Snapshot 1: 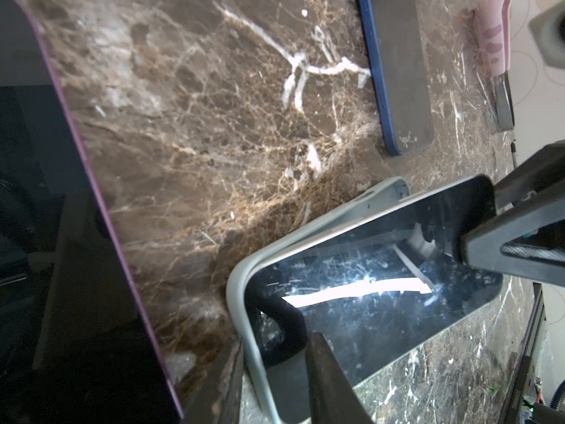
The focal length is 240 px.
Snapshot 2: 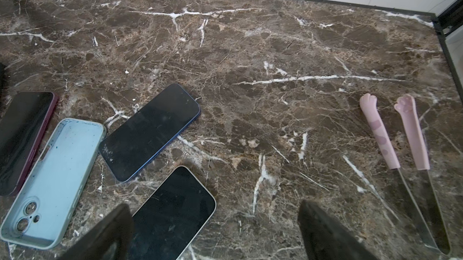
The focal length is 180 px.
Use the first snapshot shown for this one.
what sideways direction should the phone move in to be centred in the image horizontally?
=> left
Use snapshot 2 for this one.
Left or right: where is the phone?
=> left
